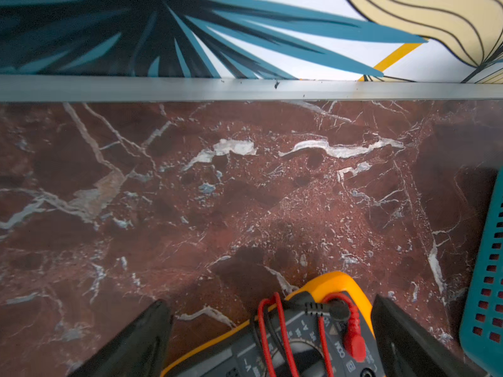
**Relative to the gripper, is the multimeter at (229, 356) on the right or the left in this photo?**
Left

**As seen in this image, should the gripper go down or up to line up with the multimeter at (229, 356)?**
Down

